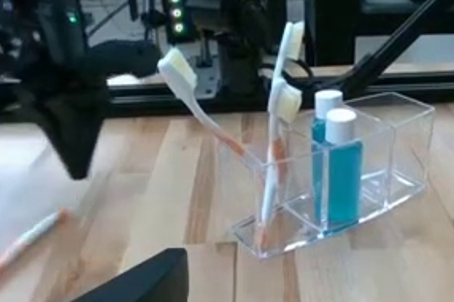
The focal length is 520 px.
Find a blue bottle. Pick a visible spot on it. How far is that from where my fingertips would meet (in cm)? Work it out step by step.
Where the fingertips would meet: pixel (334, 269), depth ≈ 11.0 cm
Blue bottle: pixel (340, 120), depth ≈ 38.4 cm
Forward = object depth − fingertip depth = 38.4 − 11.0 = 27.4 cm
Right of the fingertips ≈ 3.0 cm
Down from the fingertips ≈ -6.3 cm
Total distance = √(forward² + right² + down²) = √(27.4² + 3.0² + (-6.3)²) = 28.3 cm
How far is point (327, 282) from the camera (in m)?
0.361
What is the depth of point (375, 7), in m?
0.923
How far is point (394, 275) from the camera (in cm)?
36.5
